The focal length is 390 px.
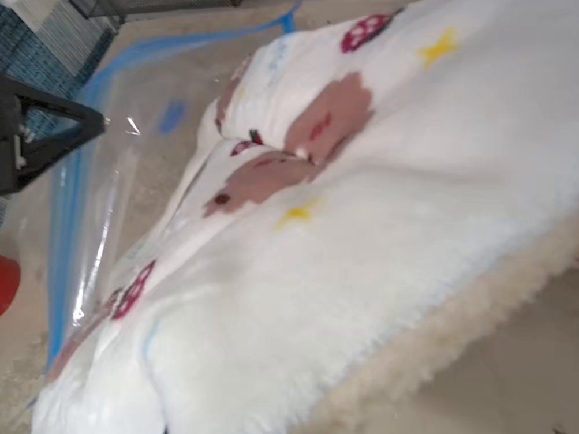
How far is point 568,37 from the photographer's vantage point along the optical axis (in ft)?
0.309

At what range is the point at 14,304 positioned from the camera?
0.495 meters

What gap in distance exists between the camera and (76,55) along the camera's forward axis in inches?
28.30

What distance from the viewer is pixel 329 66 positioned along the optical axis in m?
0.202

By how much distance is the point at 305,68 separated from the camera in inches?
8.51

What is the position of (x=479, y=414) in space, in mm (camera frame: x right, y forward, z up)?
(130, 325, -131)

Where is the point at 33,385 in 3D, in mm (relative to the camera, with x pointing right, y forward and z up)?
(-318, 430, -197)

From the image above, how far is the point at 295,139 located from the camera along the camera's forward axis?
0.204 m

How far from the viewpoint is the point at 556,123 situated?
3.33 inches

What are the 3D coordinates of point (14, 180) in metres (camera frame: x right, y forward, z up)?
(-0.155, 0.190, 0.019)

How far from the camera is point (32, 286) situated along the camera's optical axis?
0.499 meters

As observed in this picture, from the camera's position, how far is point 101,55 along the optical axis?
0.772 metres
